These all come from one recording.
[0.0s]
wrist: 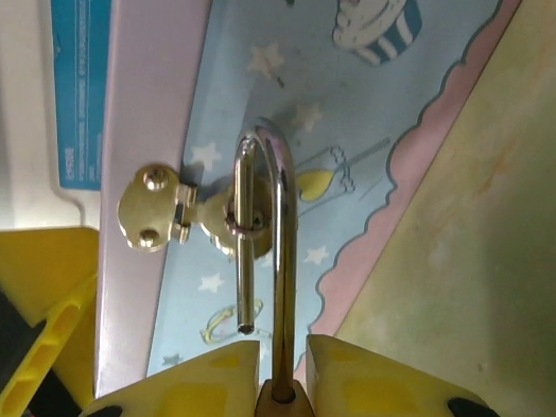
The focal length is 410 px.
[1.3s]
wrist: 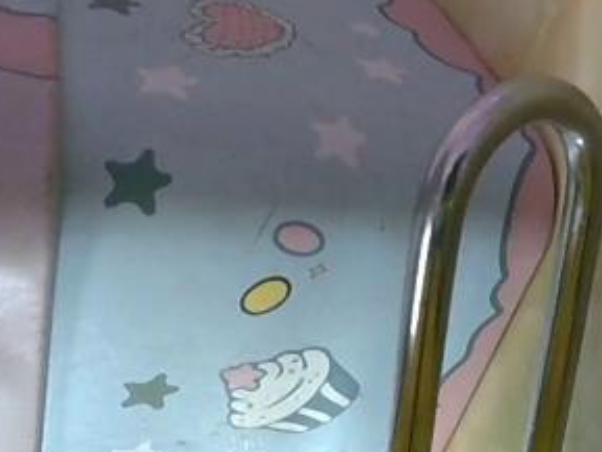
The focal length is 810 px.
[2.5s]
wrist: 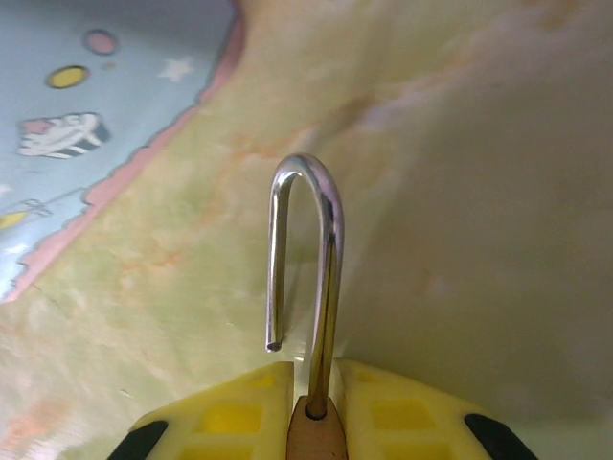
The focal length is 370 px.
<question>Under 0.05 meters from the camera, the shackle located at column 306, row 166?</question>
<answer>No</answer>
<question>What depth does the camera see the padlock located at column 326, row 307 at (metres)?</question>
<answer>0.072 meters</answer>
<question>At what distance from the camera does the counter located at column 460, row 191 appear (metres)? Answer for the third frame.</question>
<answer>0.070 meters</answer>
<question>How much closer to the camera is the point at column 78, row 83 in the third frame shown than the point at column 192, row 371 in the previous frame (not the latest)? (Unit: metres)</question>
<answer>0.032 meters</answer>
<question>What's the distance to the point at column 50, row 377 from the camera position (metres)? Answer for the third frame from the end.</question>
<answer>0.180 meters</answer>
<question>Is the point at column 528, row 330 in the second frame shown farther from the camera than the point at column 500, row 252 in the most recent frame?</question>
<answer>Yes</answer>
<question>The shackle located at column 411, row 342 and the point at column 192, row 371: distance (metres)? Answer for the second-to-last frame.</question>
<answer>0.036 meters</answer>
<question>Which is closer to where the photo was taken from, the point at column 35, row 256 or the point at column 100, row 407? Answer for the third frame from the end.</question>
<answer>The point at column 100, row 407</answer>
